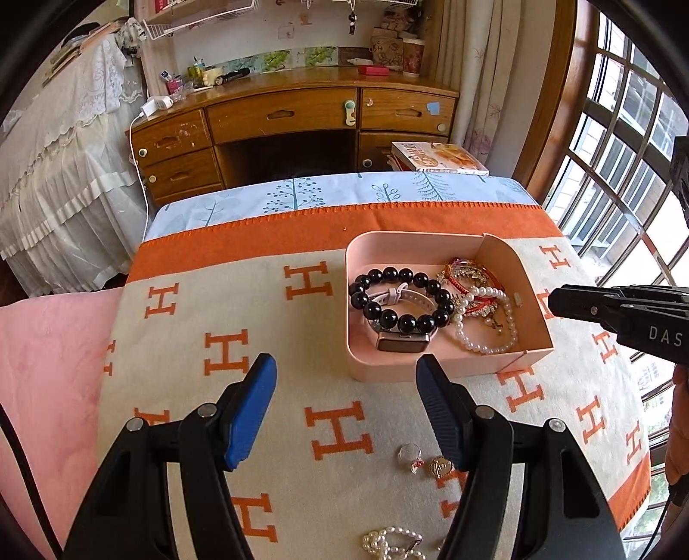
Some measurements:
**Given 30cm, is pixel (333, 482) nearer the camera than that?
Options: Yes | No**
Yes

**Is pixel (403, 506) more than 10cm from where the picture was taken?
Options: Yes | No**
Yes

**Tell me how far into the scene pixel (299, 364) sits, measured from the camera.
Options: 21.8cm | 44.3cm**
21.8cm

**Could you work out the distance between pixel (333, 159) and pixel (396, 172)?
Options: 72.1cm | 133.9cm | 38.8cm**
72.1cm

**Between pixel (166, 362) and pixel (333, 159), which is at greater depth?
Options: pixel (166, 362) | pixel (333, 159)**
pixel (333, 159)

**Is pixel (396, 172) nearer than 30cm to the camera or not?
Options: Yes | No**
No

